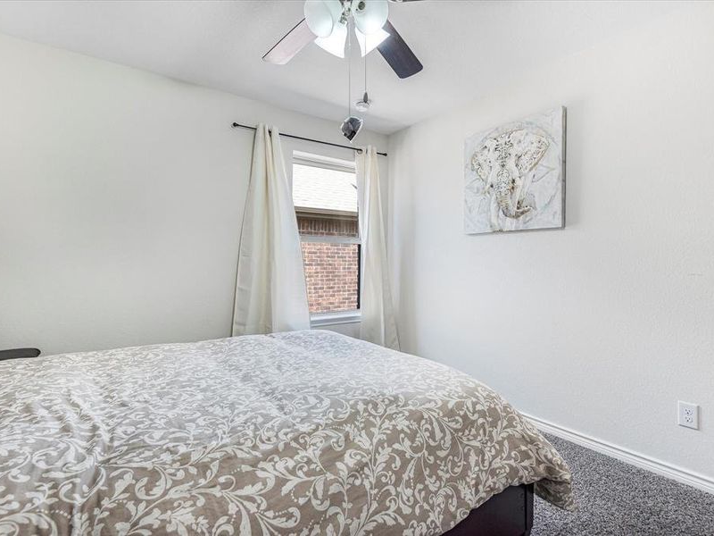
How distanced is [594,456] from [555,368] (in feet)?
1.60

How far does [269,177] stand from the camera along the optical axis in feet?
8.92

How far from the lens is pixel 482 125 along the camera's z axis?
8.80ft

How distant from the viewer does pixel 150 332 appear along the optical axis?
7.67ft

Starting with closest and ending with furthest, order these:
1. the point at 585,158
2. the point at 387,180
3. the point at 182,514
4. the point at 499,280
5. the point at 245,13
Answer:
the point at 182,514, the point at 245,13, the point at 585,158, the point at 499,280, the point at 387,180

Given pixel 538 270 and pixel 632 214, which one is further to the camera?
pixel 538 270

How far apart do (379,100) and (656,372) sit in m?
2.40

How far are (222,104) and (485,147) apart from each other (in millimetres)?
1912

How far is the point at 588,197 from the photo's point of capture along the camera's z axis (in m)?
2.12

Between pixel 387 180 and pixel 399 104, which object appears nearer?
pixel 399 104

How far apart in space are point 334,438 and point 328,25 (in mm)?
1496

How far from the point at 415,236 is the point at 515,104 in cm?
126

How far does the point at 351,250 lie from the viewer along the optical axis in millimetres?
3437

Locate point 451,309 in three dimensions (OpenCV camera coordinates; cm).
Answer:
(76, 33, 294)

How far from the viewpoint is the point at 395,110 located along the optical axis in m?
2.93

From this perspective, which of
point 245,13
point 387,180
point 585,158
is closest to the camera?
point 245,13

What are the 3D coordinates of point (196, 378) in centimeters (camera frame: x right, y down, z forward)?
(-57, 39, 129)

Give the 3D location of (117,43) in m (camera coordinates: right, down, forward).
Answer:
(-1.35, -1.27, 2.04)

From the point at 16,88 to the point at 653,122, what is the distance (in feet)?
11.1

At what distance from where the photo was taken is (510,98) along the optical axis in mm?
2499

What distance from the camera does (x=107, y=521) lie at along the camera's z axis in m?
0.63

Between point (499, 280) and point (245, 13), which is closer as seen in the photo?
point (245, 13)

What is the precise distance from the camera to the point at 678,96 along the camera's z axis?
1798 millimetres
